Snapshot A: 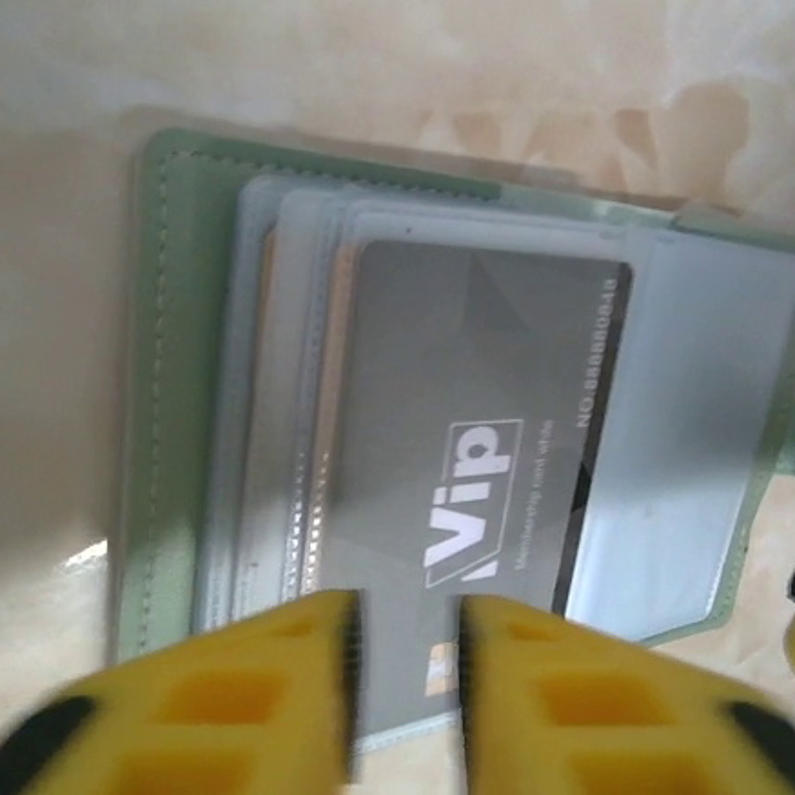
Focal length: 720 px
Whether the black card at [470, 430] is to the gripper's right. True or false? True
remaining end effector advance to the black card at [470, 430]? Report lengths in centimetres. About 3.3 centimeters
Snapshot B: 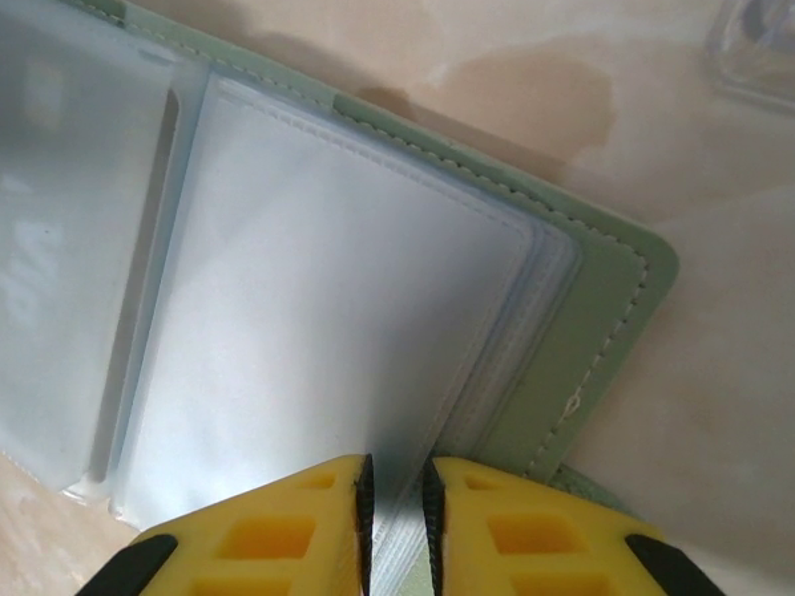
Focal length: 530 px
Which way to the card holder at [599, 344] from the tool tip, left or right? Right
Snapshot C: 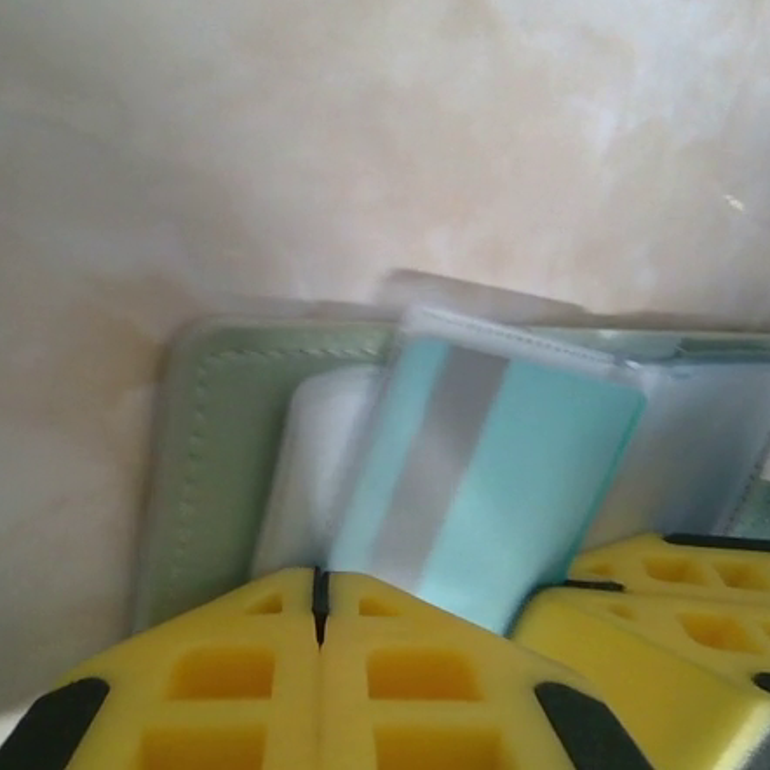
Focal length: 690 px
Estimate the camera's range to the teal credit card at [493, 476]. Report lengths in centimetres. About 10.5 centimeters
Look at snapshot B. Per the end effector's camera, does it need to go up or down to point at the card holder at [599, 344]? Up
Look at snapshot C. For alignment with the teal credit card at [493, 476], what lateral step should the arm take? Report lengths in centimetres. Right: 2.6 centimeters
